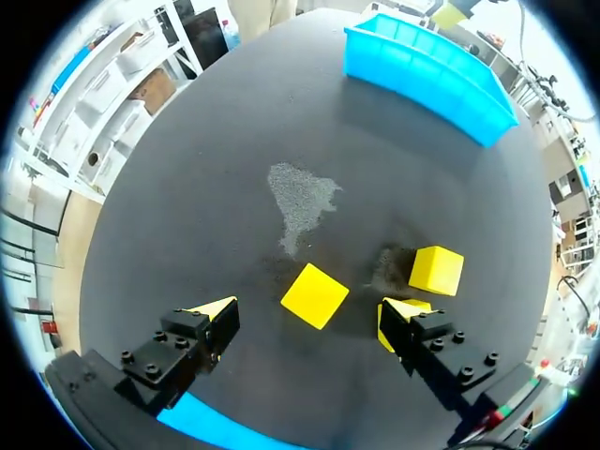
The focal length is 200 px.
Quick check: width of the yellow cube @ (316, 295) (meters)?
About 0.031 m.
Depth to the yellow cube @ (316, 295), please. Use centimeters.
About 11.1 cm.
